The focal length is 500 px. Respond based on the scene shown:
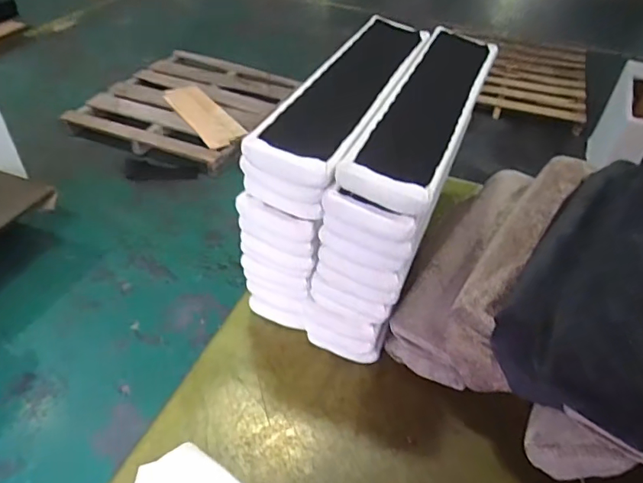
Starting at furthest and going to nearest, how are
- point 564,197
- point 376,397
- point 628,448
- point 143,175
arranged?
point 143,175
point 564,197
point 376,397
point 628,448

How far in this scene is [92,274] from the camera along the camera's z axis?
2.029 meters

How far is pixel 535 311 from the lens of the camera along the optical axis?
60.3 cm

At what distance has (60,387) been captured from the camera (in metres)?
1.665

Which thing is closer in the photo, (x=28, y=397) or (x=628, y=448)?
(x=628, y=448)

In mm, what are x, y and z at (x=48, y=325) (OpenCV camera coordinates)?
(-1020, 315, 1849)

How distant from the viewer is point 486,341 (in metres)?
0.730

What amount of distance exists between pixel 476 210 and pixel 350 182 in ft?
1.472

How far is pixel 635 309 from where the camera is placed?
56.8cm

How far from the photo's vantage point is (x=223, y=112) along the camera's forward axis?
247.7 centimetres

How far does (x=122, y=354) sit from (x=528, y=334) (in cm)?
153.6

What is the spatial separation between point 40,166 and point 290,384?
218.8 centimetres

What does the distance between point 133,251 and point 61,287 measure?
30.6cm

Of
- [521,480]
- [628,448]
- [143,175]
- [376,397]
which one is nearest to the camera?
[628,448]

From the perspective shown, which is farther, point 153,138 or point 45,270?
point 153,138

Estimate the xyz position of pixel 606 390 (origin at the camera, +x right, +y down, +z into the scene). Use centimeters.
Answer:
(28.9, 15.0, 50.1)

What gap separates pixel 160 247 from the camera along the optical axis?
2.135 m

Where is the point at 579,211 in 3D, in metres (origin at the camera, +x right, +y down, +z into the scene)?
(0.427, -0.050, 0.820)

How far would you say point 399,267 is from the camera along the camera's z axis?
2.265 feet

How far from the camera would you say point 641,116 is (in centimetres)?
185.0

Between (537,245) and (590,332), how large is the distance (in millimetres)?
320

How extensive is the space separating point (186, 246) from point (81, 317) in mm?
494

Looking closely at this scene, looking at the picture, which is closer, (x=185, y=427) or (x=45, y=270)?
(x=185, y=427)
